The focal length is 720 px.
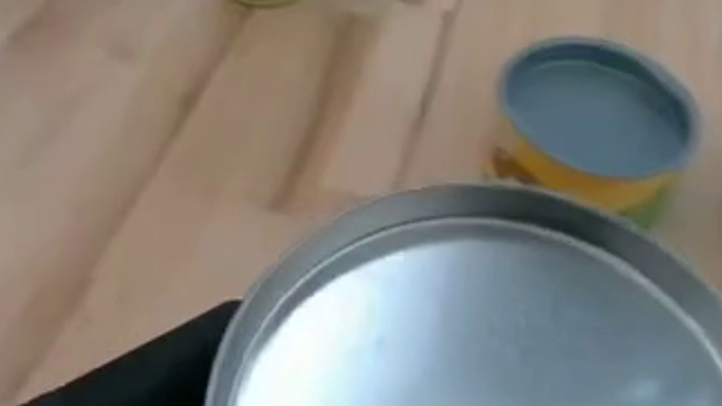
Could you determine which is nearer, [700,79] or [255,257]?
[700,79]

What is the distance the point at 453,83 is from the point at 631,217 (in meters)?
0.090

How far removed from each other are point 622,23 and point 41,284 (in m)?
0.305

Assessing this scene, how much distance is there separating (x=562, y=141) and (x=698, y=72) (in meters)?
0.112

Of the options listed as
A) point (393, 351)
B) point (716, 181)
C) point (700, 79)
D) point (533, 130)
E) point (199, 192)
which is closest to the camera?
point (393, 351)

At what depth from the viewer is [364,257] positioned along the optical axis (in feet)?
0.348

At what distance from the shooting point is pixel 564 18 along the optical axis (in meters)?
0.303

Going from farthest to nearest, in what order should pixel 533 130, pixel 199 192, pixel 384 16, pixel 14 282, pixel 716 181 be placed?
pixel 384 16 → pixel 199 192 → pixel 14 282 → pixel 716 181 → pixel 533 130

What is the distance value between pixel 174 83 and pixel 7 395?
0.719 feet

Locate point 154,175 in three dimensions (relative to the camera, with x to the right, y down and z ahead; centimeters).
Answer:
(-11.5, -1.6, 43.1)

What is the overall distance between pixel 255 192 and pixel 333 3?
197 millimetres

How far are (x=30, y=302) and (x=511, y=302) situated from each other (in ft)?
1.071

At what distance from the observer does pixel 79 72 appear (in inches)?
19.15

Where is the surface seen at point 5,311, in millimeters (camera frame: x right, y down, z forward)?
(-168, 52, 370)

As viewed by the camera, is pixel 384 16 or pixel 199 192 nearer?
pixel 199 192

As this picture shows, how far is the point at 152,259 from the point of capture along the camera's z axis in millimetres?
392

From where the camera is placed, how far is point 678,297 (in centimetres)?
10.3

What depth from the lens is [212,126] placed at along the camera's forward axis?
459 millimetres

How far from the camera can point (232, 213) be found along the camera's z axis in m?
0.415

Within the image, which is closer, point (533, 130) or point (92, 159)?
point (533, 130)

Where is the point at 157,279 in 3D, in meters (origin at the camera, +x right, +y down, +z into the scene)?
(-0.102, 0.039, 0.384)

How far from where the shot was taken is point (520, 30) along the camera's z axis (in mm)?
295

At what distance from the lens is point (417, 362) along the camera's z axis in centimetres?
9.8
